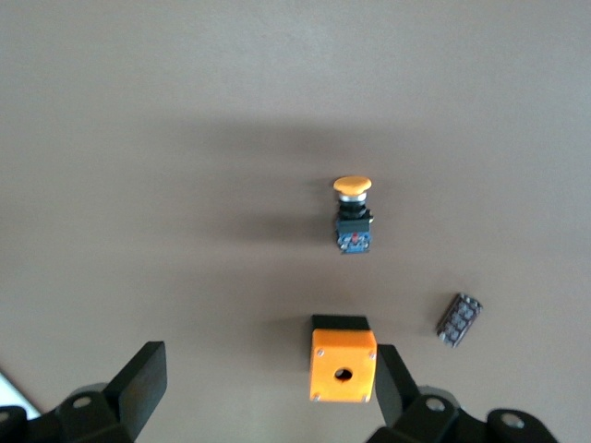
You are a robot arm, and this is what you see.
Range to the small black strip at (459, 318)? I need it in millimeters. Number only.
434

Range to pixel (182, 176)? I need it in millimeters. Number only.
385

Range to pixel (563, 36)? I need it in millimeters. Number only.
341

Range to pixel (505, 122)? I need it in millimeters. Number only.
370

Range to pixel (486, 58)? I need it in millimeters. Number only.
347

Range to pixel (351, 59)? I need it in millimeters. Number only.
345

